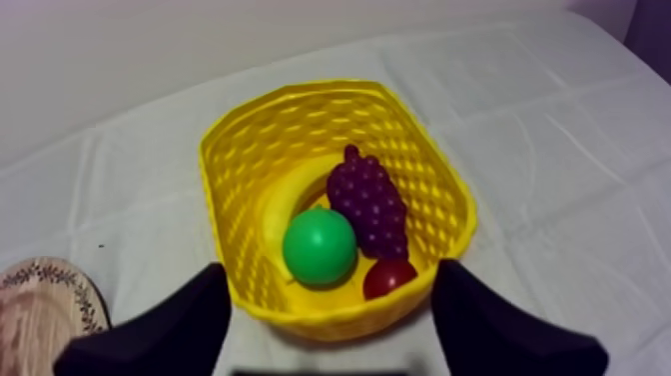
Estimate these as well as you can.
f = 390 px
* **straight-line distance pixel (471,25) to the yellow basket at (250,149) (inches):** 18
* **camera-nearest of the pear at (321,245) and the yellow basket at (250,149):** pear
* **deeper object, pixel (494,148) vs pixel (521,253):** pixel (494,148)
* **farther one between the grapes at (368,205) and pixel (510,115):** pixel (510,115)
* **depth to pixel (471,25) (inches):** 24
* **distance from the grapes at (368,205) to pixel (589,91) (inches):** 16
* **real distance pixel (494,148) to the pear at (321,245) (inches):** 10
